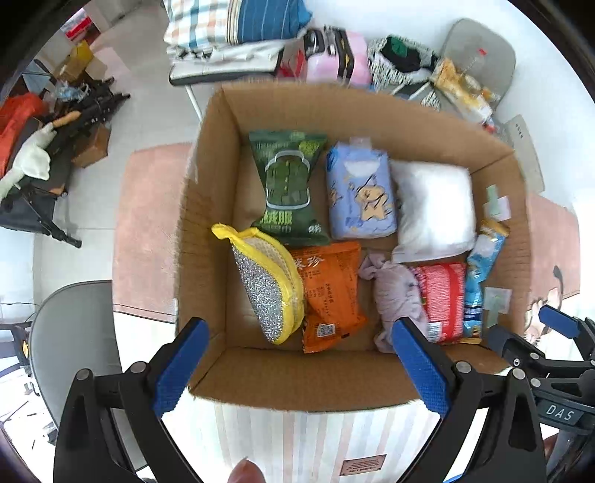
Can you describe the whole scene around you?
A cardboard box on a covered table holds a green packet, an orange packet, a yellow-edged silver pouch, a soft white pack and several other items. Behind it are more bags and folded fabric, and grey chairs stand around the table. Black gripper parts with blue pads reach in from the bottom of the view.

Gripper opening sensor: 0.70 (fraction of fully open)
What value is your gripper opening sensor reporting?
0.70 of fully open

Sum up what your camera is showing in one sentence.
An open cardboard box holding assorted packets, a pouch and a bunched-up cloth sits on a table, with black gripper parts with blue pads in front of it.

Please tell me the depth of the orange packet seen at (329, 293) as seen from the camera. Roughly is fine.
21 cm.

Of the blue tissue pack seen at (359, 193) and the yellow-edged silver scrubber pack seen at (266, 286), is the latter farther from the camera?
No.

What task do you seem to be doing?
Packing or unpacking a box

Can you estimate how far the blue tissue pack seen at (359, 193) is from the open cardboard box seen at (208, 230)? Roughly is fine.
16 cm.

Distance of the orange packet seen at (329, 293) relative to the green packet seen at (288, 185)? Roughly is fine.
11 cm.

